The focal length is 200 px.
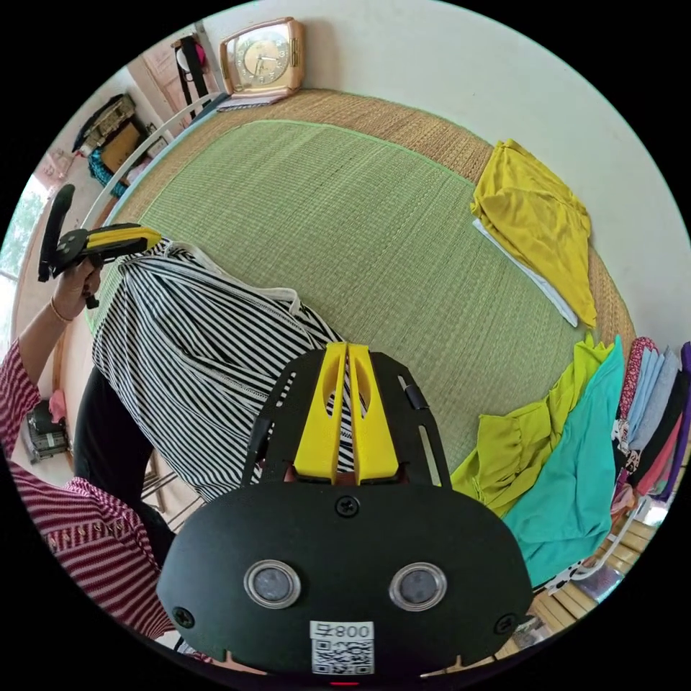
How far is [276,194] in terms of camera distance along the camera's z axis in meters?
0.255

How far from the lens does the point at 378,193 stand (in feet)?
0.823

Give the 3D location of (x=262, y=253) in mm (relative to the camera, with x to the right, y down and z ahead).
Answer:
(-121, -136, 249)

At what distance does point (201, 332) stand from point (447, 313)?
0.330m

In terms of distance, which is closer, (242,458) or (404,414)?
(404,414)

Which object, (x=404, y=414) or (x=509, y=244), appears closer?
(x=404, y=414)

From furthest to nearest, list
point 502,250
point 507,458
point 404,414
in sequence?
point 502,250, point 507,458, point 404,414

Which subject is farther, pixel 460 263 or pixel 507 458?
pixel 460 263

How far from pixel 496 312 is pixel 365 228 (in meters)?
0.220

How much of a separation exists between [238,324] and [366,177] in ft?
0.975

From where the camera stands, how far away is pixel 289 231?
9.83 inches

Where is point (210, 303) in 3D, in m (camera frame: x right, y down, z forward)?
(-0.193, -0.065, 0.239)

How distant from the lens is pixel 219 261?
24.9 cm

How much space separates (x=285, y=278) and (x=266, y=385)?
5.37 inches

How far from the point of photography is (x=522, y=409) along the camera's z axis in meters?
0.215

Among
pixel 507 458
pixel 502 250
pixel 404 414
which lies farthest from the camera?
pixel 502 250

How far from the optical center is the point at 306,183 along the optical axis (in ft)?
0.836

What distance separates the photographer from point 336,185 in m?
0.253

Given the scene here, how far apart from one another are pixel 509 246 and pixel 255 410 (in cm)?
42.0

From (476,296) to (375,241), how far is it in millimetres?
158

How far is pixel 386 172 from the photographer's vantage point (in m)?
0.252

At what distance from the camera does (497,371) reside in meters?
0.231

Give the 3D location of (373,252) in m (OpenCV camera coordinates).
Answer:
(0.034, -0.129, 0.246)
